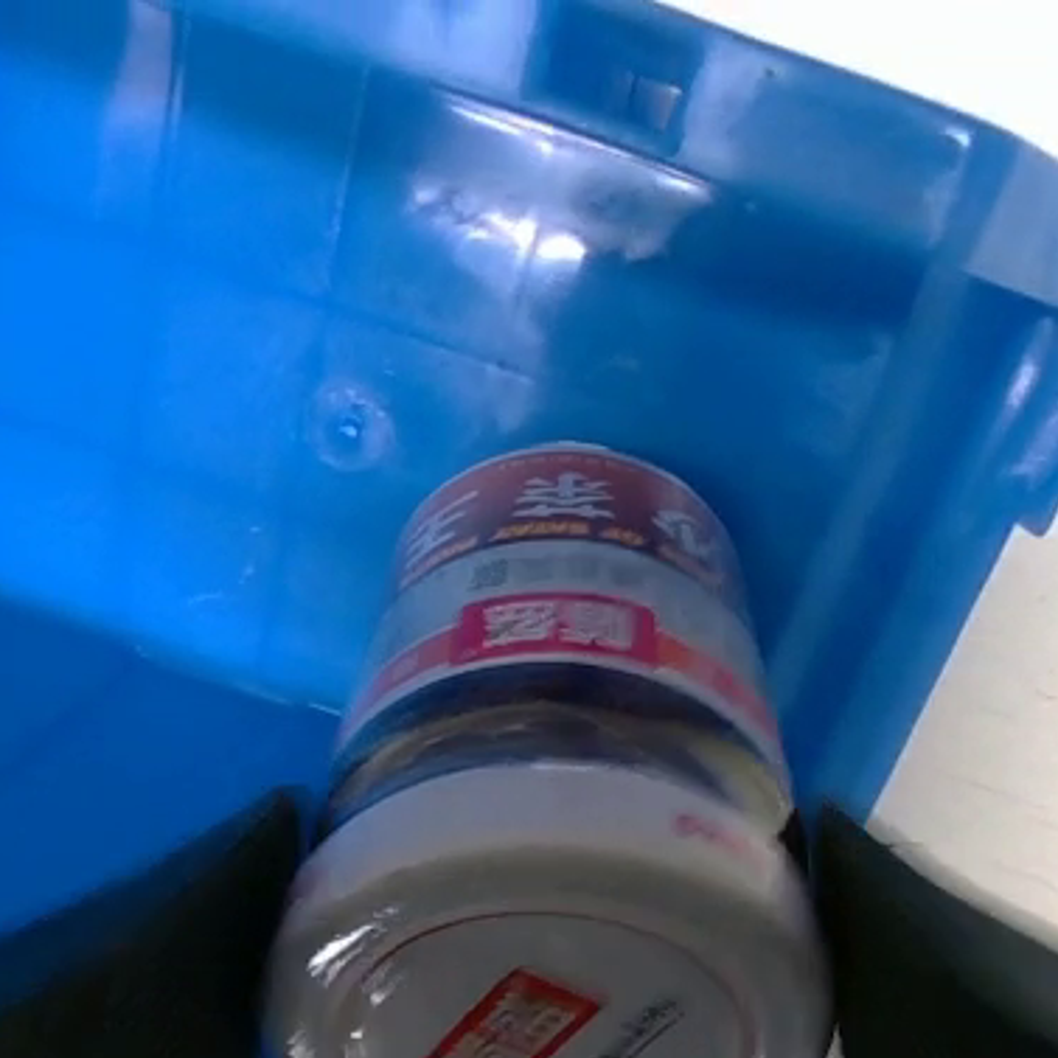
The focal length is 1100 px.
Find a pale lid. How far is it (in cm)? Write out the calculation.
Location: (551, 975)
Endpoints: (273, 982), (826, 982)
Size in the image = 826 - 273 = 553 px
Actual size ≈ 5.5 cm
Depth = focal length × actual size / size in the image = 1100 × 5.5 / 553 = 10.9 cm
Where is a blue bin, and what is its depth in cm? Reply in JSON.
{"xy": [113, 307], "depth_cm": 21.0}
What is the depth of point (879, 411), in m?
0.201
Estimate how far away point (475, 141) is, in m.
0.190
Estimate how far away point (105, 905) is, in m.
0.102
